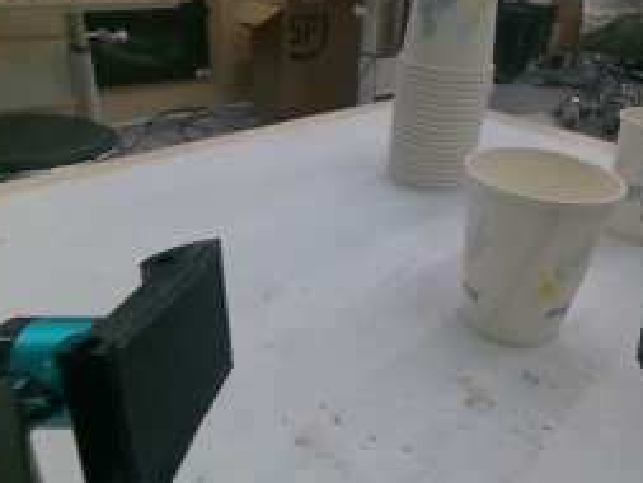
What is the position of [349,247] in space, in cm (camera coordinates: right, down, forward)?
(1.8, 0.4, 34.2)

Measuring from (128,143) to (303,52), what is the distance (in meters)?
0.818

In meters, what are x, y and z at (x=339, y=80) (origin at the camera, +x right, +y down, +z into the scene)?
(0.088, -0.740, 2.567)

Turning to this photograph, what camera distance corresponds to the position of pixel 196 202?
39.2 cm

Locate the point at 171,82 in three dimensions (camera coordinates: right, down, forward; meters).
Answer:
(-0.657, -0.705, 2.566)

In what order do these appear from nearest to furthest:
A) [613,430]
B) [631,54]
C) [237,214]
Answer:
[613,430], [237,214], [631,54]

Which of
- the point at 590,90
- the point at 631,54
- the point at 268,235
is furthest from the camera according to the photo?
the point at 590,90

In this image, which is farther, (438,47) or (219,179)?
(219,179)

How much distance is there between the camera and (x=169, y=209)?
37.9 centimetres

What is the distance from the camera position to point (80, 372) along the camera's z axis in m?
0.069

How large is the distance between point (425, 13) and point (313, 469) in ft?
1.018

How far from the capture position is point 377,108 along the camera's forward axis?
2.159ft

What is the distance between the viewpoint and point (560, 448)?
20.1 centimetres

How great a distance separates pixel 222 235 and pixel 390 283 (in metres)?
0.112

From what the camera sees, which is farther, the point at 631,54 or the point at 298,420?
the point at 631,54

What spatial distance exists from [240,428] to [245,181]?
250 mm

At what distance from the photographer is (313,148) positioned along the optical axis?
50.9 cm

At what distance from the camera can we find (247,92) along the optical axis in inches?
109.22

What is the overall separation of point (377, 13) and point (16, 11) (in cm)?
143.5

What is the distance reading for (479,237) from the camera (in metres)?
0.244

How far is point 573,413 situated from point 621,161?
20.7 centimetres

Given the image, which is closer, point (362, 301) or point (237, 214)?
point (362, 301)

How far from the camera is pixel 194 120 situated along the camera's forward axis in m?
2.515
